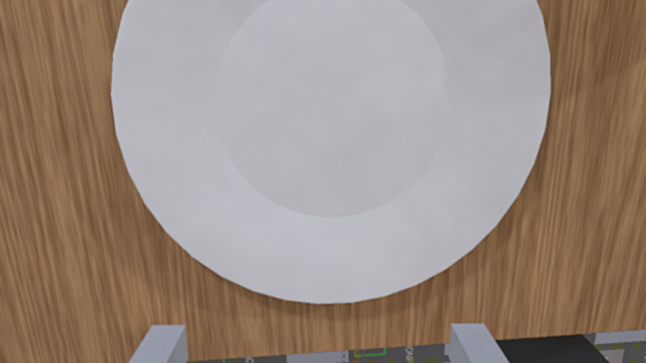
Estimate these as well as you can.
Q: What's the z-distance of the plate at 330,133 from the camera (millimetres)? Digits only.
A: 303
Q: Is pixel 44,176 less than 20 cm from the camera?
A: no
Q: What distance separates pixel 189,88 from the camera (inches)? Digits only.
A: 11.1
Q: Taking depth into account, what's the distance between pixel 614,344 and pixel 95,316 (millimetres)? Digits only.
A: 1238
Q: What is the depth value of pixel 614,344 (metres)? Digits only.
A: 1.160
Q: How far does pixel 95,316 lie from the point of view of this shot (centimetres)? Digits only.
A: 33.4
